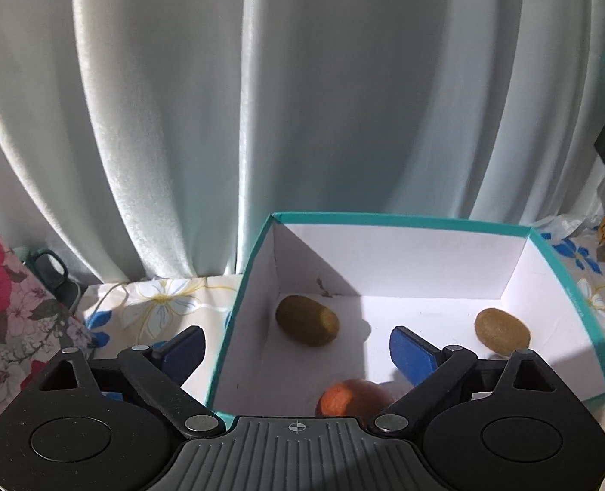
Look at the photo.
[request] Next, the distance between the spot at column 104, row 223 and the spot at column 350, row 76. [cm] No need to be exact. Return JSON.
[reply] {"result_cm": 33}
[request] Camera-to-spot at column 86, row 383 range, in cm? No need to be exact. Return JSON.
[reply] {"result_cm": 6}
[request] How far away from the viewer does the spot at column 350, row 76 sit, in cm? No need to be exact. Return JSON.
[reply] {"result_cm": 29}
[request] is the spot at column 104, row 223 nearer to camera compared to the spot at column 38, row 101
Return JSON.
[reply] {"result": false}
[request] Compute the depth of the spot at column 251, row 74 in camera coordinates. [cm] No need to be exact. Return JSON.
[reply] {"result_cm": 25}
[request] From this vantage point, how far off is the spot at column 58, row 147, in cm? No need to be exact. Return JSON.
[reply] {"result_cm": 27}
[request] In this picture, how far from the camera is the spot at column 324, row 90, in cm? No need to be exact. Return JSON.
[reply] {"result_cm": 29}
